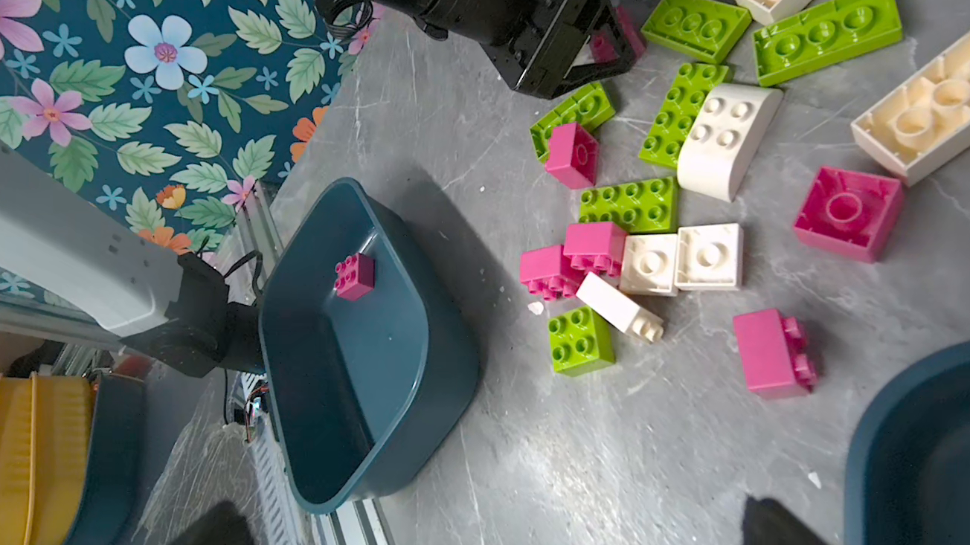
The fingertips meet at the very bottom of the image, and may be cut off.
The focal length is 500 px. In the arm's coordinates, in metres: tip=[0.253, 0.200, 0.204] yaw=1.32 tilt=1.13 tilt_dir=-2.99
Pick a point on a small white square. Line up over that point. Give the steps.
Small white square: at (707, 262)
Spot straight below the gripper: (758, 534)
Error right in the picture ≈ 0.009 m (measured parallel to the ground, though from here the point appears left of the landing spot)
Error up in the picture ≈ 0.120 m
Picture right, in the arm's axes = (cos(yaw), sin(yaw)) = (cos(1.32), sin(1.32)) = (0.248, 0.969)
Picture up, in the arm's axes = (-sin(yaw), cos(yaw)) = (-0.969, 0.248)
Move = error right * picture right + error up * picture up = 0.009 * (0.248, 0.969) + 0.120 * (-0.969, 0.248) = (-0.114, 0.038) m
Goal = tip + move = (0.253, 0.200) + (-0.114, 0.038) = (0.139, 0.238) m
Length of the move = sqrt((-0.114)^2 + 0.038^2) = 0.120 m
Lined up before moving (within 0.02 m)? 0.120 >= 0.02, so no
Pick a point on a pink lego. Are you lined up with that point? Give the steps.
Pink lego: at (777, 364)
Spot straight below the gripper: (758, 534)
Error right in the picture ≈ 0.031 m
Error up in the picture ≈ 0.059 m
Picture right, in the arm's axes = (cos(yaw), sin(yaw)) = (cos(1.32), sin(1.32)) = (0.248, 0.969)
Picture up, in the arm's axes = (-sin(yaw), cos(yaw)) = (-0.969, 0.248)
Move = error right * picture right + error up * picture up = 0.031 * (0.248, 0.969) + 0.059 * (-0.969, 0.248) = (-0.049, 0.045) m
Goal = tip + move = (0.253, 0.200) + (-0.049, 0.045) = (0.204, 0.245) m
Length of the move = sqrt((-0.049)^2 + 0.045^2) = 0.067 m
Lined up (within 0.02 m)? 0.067 >= 0.02, so no
